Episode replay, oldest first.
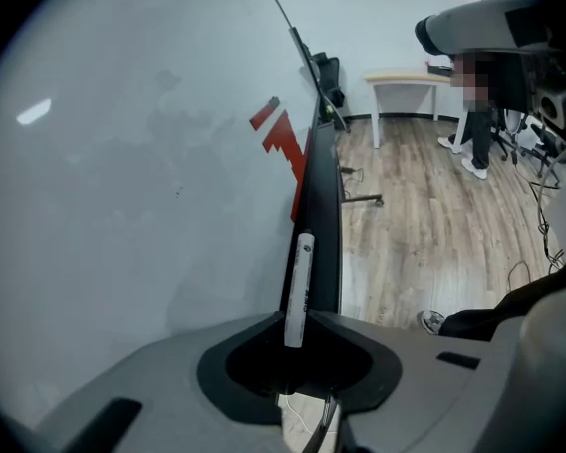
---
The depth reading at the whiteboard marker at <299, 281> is four inches.
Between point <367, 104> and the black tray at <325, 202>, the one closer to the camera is the black tray at <325, 202>.
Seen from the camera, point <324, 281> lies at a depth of five inches.
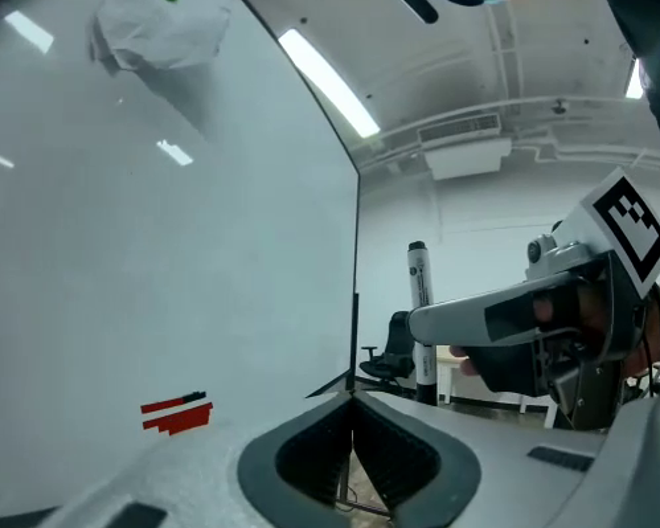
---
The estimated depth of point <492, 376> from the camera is three inches.
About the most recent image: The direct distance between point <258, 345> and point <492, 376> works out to fourteen inches.
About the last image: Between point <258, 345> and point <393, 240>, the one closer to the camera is point <258, 345>.
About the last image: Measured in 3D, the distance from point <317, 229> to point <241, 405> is eighteen inches.
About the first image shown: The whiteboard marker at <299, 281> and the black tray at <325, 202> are four inches apart.
